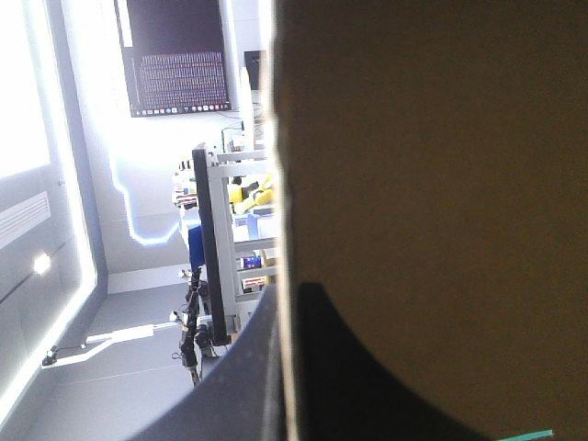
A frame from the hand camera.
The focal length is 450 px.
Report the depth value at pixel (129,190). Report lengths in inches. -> 181.9 in.
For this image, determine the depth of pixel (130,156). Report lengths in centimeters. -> 453.2 cm.
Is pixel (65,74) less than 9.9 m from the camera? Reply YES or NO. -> YES.
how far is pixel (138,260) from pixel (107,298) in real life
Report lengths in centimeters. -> 48.9 cm.
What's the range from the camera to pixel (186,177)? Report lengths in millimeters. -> 3508 mm.
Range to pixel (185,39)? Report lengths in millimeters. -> 4366 mm.
